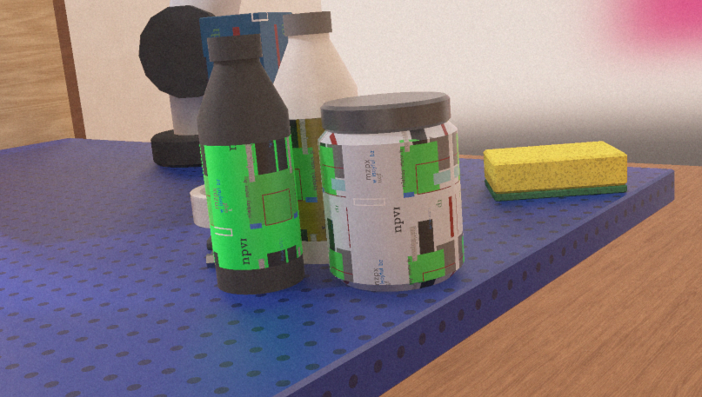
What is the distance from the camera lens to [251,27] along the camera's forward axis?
66.5 cm

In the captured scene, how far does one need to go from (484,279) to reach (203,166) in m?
0.172

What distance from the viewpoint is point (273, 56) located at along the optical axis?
2.267ft

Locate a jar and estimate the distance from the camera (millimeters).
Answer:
(391,190), 403 millimeters

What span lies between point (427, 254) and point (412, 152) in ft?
0.186

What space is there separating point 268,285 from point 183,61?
0.513 meters

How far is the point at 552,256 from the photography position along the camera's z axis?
49.6cm

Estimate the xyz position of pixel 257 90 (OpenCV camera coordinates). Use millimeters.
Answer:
(-51, -60, 421)

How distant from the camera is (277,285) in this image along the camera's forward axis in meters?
0.438

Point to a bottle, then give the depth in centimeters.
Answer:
(249, 172), 42.1 centimeters

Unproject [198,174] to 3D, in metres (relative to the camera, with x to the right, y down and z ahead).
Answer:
(-0.169, -0.027, 0.849)

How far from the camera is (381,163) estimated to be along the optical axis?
40.0 cm

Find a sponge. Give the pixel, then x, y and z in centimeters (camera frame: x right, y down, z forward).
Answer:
(555,171), at (16.0, -2.1, 59.7)

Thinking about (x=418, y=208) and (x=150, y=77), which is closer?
(x=418, y=208)

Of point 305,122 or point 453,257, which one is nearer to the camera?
point 453,257

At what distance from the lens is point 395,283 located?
414 millimetres

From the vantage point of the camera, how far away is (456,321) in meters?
0.411

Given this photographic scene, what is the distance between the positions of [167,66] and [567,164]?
1.625 feet

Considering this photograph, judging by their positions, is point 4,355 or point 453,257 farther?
point 453,257

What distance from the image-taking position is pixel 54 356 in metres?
0.372
